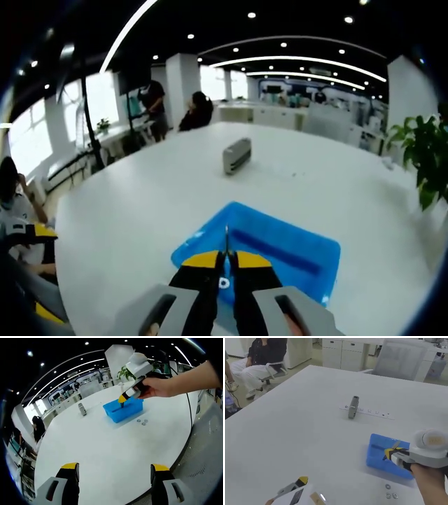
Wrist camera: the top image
Prompt: Seen from the camera, which is farther off, the point at 223,180 or the blue container located at 294,252?
Response: point at 223,180

Prompt: Compared with the point at 305,181, is the point at 330,114 closer to the camera? Answer yes or no.
Response: No.

Prompt: which is deeper the point at 332,163 or the point at 274,123
Response: point at 274,123

Prompt: How far is the point at 332,163 away from the blue container located at 294,252, in cm? Leave out the unit.
Response: 41

Prompt: Let me know the depth of the point at 289,112. Measure in cm. Leave out the unit.
Response: 214

Prompt: Estimate how far from the lens the point at 124,172 is. Measure in cm. Leave out the unit.
Response: 46

Prompt: Measure the straight-line distance from the point at 223,180 to the point at 305,181. Measure in cm. Leave out the unit.
Response: 21

Prompt: How far is the point at 124,172 to the point at 330,114, in cm? Leave out the unit.
Response: 156

